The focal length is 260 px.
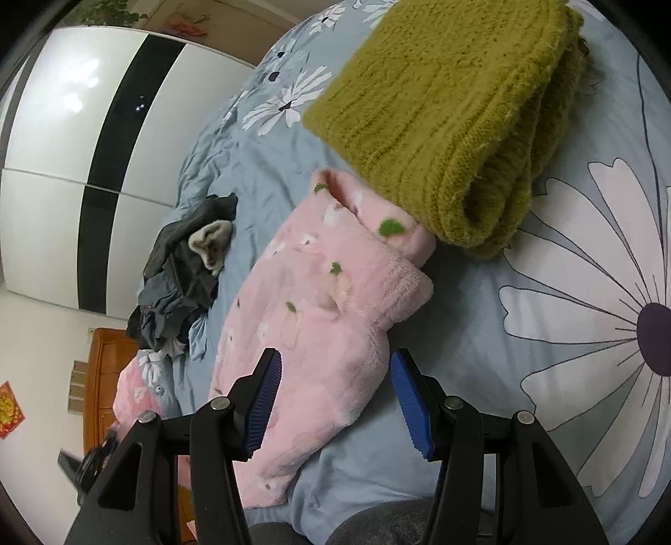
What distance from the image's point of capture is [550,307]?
106 millimetres

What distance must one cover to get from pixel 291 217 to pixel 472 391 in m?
0.229

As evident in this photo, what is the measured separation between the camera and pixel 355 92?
155 mm

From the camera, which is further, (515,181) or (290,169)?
(290,169)

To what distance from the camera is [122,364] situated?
4.038ft

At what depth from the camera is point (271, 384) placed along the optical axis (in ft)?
0.327

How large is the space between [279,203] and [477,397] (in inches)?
11.83

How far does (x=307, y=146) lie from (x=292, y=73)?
0.331 metres

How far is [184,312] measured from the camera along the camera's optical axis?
0.540 m

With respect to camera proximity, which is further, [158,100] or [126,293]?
[126,293]

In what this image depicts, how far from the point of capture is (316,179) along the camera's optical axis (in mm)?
204

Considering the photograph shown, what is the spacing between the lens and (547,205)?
0.110 m

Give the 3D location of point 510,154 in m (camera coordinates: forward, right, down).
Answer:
(0.090, 0.084, -0.064)

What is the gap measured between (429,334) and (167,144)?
5.699 feet

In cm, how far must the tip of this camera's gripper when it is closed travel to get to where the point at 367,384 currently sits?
3.3

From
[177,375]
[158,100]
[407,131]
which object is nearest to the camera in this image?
[407,131]

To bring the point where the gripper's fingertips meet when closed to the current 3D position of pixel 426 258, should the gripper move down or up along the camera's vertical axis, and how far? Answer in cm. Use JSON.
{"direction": "up", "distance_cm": 5.2}

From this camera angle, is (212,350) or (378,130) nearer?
(378,130)

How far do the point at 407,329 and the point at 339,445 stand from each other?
0.123m

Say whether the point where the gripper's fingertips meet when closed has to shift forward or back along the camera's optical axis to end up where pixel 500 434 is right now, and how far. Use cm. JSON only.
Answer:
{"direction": "back", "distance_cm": 6.9}

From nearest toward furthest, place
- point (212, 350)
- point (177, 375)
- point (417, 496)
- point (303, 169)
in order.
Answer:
point (417, 496)
point (303, 169)
point (212, 350)
point (177, 375)

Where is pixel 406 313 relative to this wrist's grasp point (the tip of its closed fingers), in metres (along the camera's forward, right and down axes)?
(-0.008, 0.034, -0.024)

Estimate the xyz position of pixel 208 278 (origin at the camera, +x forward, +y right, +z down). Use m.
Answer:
(0.501, -0.267, -0.019)

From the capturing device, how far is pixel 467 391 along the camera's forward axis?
13.8 cm

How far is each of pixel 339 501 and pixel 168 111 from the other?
1820 mm

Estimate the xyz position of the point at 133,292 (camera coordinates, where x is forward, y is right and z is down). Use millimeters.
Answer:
(1591, -1592, 41)

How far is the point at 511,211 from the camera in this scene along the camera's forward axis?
10.3 centimetres
